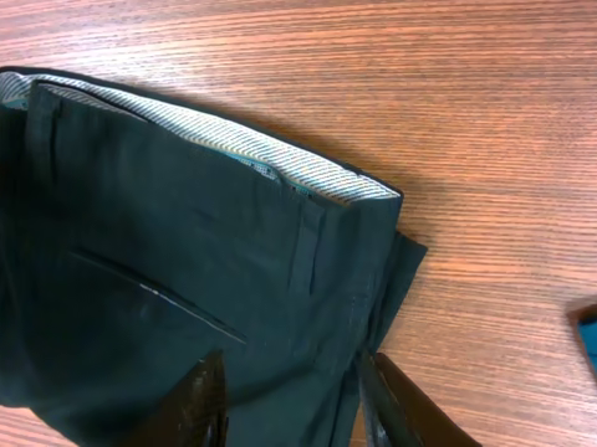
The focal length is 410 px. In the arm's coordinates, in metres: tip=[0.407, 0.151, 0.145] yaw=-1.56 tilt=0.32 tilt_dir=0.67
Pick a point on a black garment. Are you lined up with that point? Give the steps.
Black garment: pixel (183, 240)
Going straight down, the gripper lands at: (352, 238)
Gap right in the image ≈ -0.112 m
Gap up in the image ≈ -0.009 m
Image right, in the arm's axes = (cos(yaw), sin(yaw)) = (cos(-1.56), sin(-1.56)) = (0.011, -1.000)
Image up, in the arm's axes = (-sin(yaw), cos(yaw)) = (1.000, 0.011)
Move = gap right · image right + gap up · image up = -0.112 · (0.011, -1.000) + (-0.009) · (1.000, 0.011) = (-0.010, 0.112) m
Target = tip + move = (0.407, 0.151) + (-0.010, 0.112) = (0.397, 0.263) m
Distance to move = √((-0.010)² + 0.112²) = 0.112 m
Lined up (within 0.02 m)? 0.112 ≥ 0.02, so no
